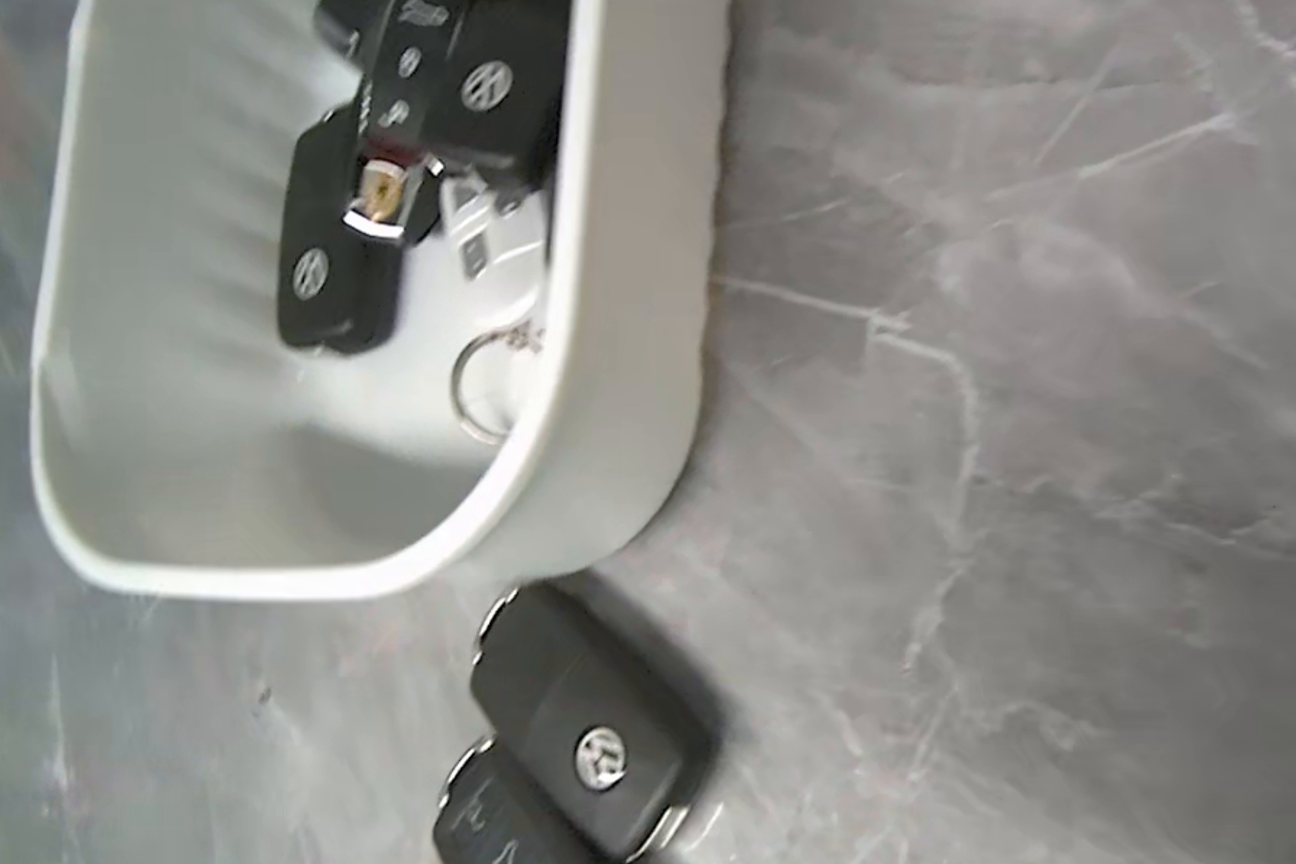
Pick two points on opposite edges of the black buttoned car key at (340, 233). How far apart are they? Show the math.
Actual size ≈ 6.4 cm
Edge pixels: (335, 352), (347, 106)
Size in pixels = √((347 - 335)² + (352 - 106)²) = 246 px
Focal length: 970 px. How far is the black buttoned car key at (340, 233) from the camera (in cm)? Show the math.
Distance = focal length · actual size / size in pixels = 970 · 6.4 / 246 = 25.2 cm
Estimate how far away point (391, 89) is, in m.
0.247
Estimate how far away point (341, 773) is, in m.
0.267
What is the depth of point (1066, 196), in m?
0.198
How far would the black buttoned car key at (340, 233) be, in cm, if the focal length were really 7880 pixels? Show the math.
Distance = focal length · actual size / size in pixels = 7880 · 6.4 / 246 = 205.0 cm
